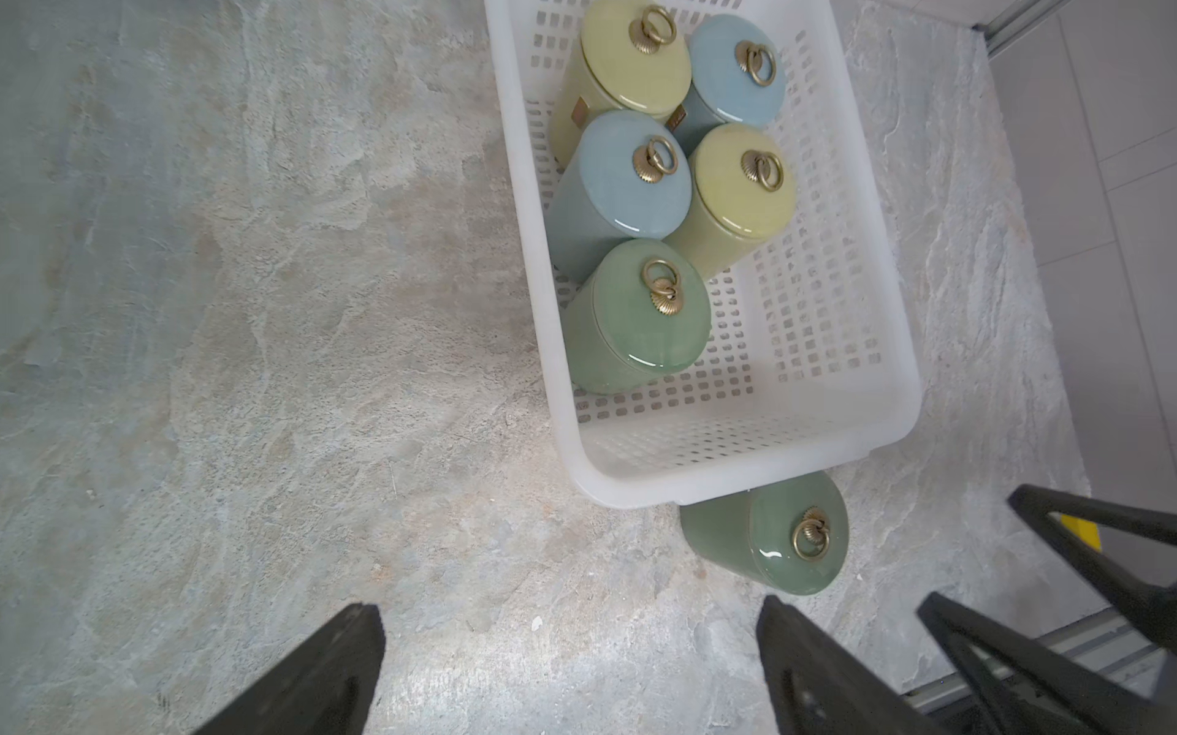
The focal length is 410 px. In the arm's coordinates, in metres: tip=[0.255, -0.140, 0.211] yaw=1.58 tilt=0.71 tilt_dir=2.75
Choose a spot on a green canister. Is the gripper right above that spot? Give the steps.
Green canister: pixel (774, 531)
Spot straight below the gripper: (481, 513)
Error right in the picture ≈ 0.168 m
Error up in the picture ≈ -0.009 m
Picture right, in the arm's axes = (cos(yaw), sin(yaw)) = (cos(1.58), sin(1.58)) = (-0.009, 1.000)
Picture up, in the arm's axes = (-sin(yaw), cos(yaw)) = (-1.000, -0.009)
Move = error right × picture right + error up × picture up = 0.168 × (-0.009, 1.000) + (-0.009) × (-1.000, -0.009) = (0.007, 0.168) m
New position = tip + move = (0.255, -0.140) + (0.007, 0.168) = (0.262, 0.028) m
Length of the move = √(0.007² + 0.168²) = 0.168 m
Lined up (within 0.02 m)? 0.168 ≥ 0.02, so no
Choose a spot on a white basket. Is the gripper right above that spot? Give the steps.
White basket: pixel (799, 391)
Spot straight below the gripper: (481, 513)
Error right in the picture ≈ 0.237 m
Error up in the picture ≈ 0.082 m
Picture right, in the arm's axes = (cos(yaw), sin(yaw)) = (cos(1.58), sin(1.58)) = (-0.009, 1.000)
Picture up, in the arm's axes = (-sin(yaw), cos(yaw)) = (-1.000, -0.009)
Move = error right × picture right + error up × picture up = 0.237 × (-0.009, 1.000) + 0.082 × (-1.000, -0.009) = (-0.084, 0.236) m
New position = tip + move = (0.255, -0.140) + (-0.084, 0.236) = (0.171, 0.096) m
Length of the move = √((-0.084)² + 0.236²) = 0.251 m
Lined up (within 0.02 m)? 0.251 ≥ 0.02, so no
